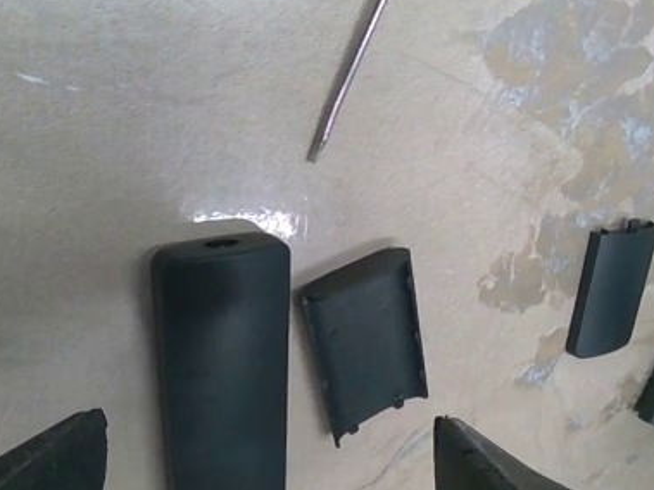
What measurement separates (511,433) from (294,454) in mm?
111

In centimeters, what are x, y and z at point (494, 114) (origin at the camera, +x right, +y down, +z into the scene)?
(5.4, -4.2, 22.7)

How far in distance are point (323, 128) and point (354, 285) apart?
0.05m

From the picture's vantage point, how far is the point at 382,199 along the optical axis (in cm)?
21.3

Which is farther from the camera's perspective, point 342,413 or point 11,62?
point 342,413

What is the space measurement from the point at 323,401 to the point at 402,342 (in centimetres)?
3.4

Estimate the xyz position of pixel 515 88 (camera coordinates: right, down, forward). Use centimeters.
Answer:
(6.1, -5.0, 22.8)

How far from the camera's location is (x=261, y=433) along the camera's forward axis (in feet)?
0.66

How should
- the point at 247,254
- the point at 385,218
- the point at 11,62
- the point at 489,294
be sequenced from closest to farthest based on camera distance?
the point at 11,62 → the point at 247,254 → the point at 385,218 → the point at 489,294

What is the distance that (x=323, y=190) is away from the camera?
20.1cm

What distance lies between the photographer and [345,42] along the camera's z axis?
0.19m

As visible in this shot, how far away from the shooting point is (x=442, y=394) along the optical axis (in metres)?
0.26

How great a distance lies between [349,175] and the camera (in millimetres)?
204

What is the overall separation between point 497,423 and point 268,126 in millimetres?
168

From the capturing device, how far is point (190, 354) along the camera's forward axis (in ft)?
0.59

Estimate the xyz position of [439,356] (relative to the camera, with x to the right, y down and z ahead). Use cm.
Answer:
(4.2, 4.2, 24.9)

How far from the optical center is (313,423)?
0.743 feet

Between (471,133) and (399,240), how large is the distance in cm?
4.2

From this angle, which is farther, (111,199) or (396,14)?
(396,14)

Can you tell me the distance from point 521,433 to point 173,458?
0.17m

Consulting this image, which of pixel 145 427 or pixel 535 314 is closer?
pixel 145 427

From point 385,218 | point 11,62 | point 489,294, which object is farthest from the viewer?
point 489,294

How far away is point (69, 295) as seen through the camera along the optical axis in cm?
17.0
